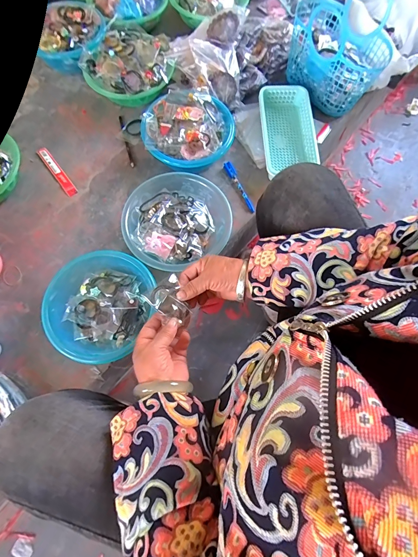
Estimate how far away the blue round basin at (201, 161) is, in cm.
76.0
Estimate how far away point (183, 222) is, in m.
0.66
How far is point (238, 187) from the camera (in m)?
0.76
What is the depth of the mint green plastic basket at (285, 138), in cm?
79.1
